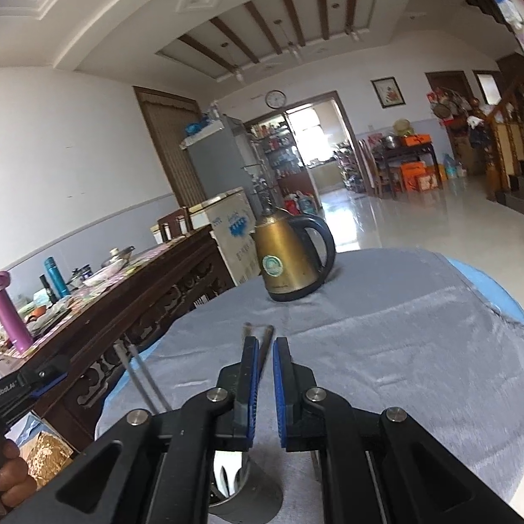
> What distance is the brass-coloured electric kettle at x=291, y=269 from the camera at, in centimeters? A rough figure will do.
60
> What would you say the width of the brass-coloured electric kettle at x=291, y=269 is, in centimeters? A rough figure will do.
19
